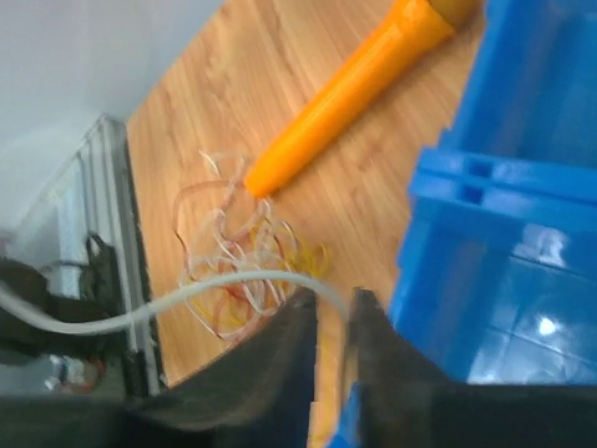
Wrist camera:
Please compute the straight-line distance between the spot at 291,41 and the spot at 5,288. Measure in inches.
roughly 13.6 in
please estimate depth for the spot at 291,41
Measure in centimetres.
Estimated at 51.3 cm.
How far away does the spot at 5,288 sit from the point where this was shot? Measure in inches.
19.9 in, roughly.
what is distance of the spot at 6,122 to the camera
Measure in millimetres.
Close to 734 mm.
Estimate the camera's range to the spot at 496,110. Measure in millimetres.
I'd estimate 295 mm.
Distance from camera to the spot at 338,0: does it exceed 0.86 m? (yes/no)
No.
